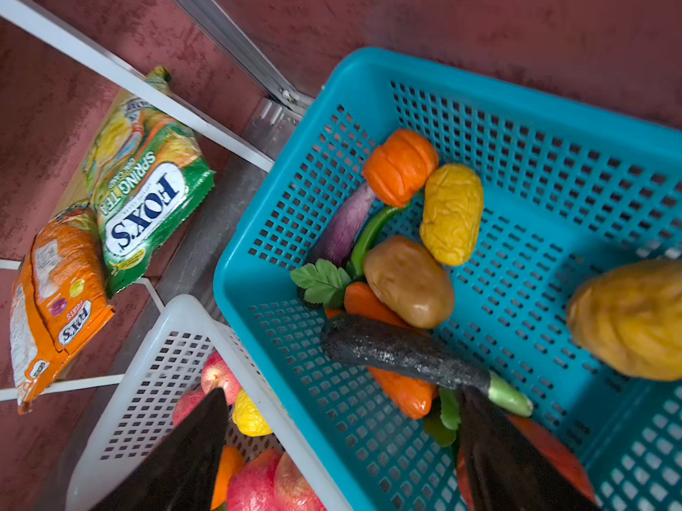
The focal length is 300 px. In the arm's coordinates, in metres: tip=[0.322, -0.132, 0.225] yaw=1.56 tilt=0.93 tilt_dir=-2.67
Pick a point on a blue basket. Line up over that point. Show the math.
Blue basket: pixel (604, 190)
Going straight down, the gripper lands at: (449, 370)
Offset right in the picture ≈ 0.115 m
Offset up in the picture ≈ 0.109 m
Picture right, in the arm's axes = (cos(yaw), sin(yaw)) = (cos(1.56), sin(1.56)) = (0.011, 1.000)
Picture up, in the arm's axes = (-sin(yaw), cos(yaw)) = (-1.000, 0.011)
Move = offset right × picture right + offset up × picture up = 0.115 × (0.011, 1.000) + 0.109 × (-1.000, 0.011) = (-0.108, 0.116) m
Goal = tip + move = (0.322, -0.132) + (-0.108, 0.116) = (0.214, -0.016) m
Length of the move = √((-0.108)² + 0.116²) = 0.158 m
Lined up already (within 0.02 m)? 0.158 ≥ 0.02, so no
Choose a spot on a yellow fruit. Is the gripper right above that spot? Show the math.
Yellow fruit: pixel (667, 318)
Going straight down, the gripper lands at: (449, 370)
Offset right in the picture ≈ 0.124 m
Offset up in the picture ≈ 0.030 m
Picture right, in the arm's axes = (cos(yaw), sin(yaw)) = (cos(1.56), sin(1.56)) = (0.011, 1.000)
Picture up, in the arm's axes = (-sin(yaw), cos(yaw)) = (-1.000, 0.011)
Move = offset right × picture right + offset up × picture up = 0.124 × (0.011, 1.000) + 0.030 × (-1.000, 0.011) = (-0.029, 0.124) m
Goal = tip + move = (0.322, -0.132) + (-0.029, 0.124) = (0.293, -0.008) m
Length of the move = √((-0.029)² + 0.124²) = 0.127 m
Lined up (within 0.02 m)? 0.127 ≥ 0.02, so no
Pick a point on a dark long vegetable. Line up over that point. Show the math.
Dark long vegetable: pixel (360, 340)
Going straight down, the gripper lands at: (449, 370)
Offset right in the picture ≈ -0.064 m
Offset up in the picture ≈ 0.020 m
Picture right, in the arm's axes = (cos(yaw), sin(yaw)) = (cos(1.56), sin(1.56)) = (0.011, 1.000)
Picture up, in the arm's axes = (-sin(yaw), cos(yaw)) = (-1.000, 0.011)
Move = offset right × picture right + offset up × picture up = -0.064 × (0.011, 1.000) + 0.020 × (-1.000, 0.011) = (-0.021, -0.064) m
Goal = tip + move = (0.322, -0.132) + (-0.021, -0.064) = (0.301, -0.196) m
Length of the move = √((-0.021)² + (-0.064)²) = 0.067 m
Lined up already (within 0.02 m)? 0.067 ≥ 0.02, so no
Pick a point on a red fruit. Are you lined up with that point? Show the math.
Red fruit: pixel (295, 495)
Going straight down, the gripper lands at: (449, 370)
Offset right in the picture ≈ -0.126 m
Offset up in the picture ≈ -0.090 m
Picture right, in the arm's axes = (cos(yaw), sin(yaw)) = (cos(1.56), sin(1.56)) = (0.011, 1.000)
Picture up, in the arm's axes = (-sin(yaw), cos(yaw)) = (-1.000, 0.011)
Move = offset right × picture right + offset up × picture up = -0.126 × (0.011, 1.000) + (-0.090) × (-1.000, 0.011) = (0.089, -0.127) m
Goal = tip + move = (0.322, -0.132) + (0.089, -0.127) = (0.411, -0.259) m
Length of the move = √(0.089² + (-0.127)²) = 0.155 m
Lined up (within 0.02 m)? 0.155 ≥ 0.02, so no
